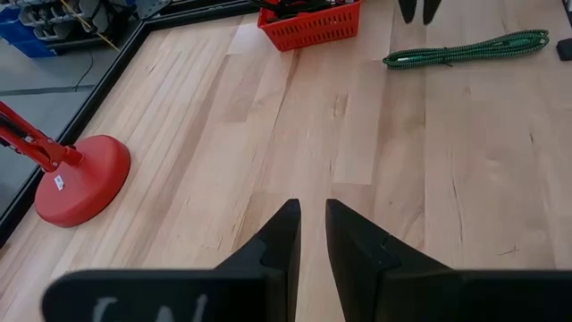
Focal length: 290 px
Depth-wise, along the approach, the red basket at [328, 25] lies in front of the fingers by 363 millimetres.
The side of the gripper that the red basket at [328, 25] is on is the right.
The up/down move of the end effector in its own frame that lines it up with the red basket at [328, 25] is 101 millimetres up.
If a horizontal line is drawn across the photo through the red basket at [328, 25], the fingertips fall below it.
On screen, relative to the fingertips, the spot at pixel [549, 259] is lower.
